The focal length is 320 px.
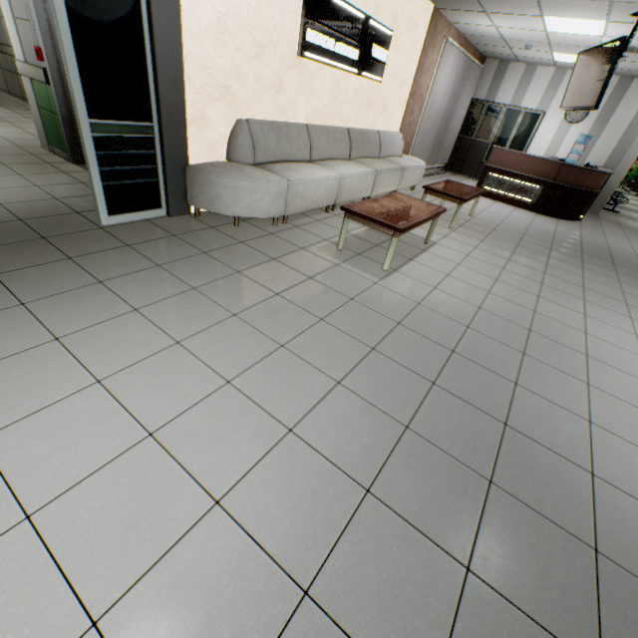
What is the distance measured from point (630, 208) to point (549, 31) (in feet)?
31.8

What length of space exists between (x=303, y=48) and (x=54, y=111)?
3.66m

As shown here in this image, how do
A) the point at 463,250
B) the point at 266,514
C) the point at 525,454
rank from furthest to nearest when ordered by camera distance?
the point at 463,250
the point at 525,454
the point at 266,514

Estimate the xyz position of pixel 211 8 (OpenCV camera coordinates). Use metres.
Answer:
(-1.08, -3.12, 3.20)

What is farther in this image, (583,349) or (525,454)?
(583,349)

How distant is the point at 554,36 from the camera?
21.5 ft

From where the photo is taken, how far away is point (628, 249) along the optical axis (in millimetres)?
6723

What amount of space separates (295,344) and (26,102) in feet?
33.3

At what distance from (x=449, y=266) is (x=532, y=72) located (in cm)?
984

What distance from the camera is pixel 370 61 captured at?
5.48 meters

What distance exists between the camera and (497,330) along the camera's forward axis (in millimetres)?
3051

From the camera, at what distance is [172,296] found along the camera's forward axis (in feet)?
8.45

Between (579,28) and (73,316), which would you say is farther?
(579,28)

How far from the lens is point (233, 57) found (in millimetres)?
3607

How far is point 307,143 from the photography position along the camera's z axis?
4.84m

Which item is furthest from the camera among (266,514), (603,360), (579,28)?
(579,28)

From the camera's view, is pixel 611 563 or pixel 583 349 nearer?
pixel 611 563

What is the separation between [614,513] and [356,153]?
6.04m

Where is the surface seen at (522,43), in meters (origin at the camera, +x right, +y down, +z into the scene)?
(4.82, -6.52, 7.55)

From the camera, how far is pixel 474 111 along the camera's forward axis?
33.8 ft

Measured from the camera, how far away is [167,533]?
1.28 m

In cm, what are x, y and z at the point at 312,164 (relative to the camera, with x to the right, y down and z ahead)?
(-10, -231, 478)

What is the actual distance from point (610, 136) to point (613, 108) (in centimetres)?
70
